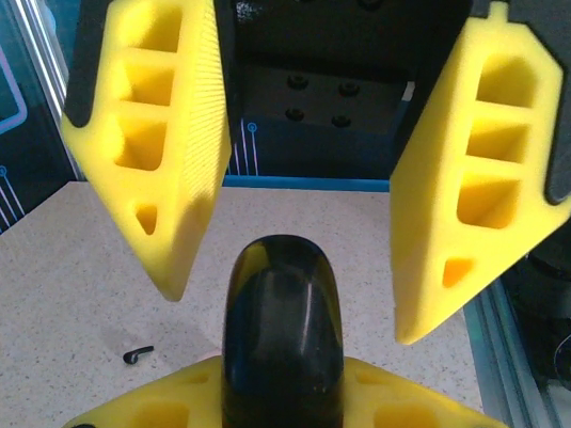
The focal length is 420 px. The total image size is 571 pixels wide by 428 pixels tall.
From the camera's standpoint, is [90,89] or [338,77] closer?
[90,89]

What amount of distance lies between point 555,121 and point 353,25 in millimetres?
57

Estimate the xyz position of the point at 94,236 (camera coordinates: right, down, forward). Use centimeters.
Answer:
(-30.2, 3.6, 64.7)

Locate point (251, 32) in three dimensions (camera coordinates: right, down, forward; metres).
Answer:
(-0.010, -0.052, 0.120)

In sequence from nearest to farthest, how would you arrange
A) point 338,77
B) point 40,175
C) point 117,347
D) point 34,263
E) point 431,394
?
point 431,394
point 338,77
point 117,347
point 34,263
point 40,175

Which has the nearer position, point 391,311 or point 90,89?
point 90,89

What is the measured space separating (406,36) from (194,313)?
43.4 centimetres

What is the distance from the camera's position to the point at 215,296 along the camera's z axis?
512 millimetres

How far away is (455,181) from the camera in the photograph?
7.6 centimetres

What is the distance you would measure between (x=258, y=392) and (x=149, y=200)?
41 millimetres

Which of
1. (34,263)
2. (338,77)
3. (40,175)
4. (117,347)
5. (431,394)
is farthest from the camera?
(40,175)

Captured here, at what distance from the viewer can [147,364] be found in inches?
16.87

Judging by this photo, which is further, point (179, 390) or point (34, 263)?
point (34, 263)

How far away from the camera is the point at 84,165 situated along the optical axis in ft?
0.260

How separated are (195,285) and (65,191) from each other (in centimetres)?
42.5

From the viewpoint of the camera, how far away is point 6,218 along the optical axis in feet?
2.262

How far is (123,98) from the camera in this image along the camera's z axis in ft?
0.276

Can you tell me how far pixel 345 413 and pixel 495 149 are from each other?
58 millimetres

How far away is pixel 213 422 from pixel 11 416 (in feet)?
1.446

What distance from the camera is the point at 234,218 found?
0.664m

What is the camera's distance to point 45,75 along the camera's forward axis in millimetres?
743

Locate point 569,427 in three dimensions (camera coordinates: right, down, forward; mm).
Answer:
(238, 179, 343)

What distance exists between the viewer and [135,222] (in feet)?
0.255
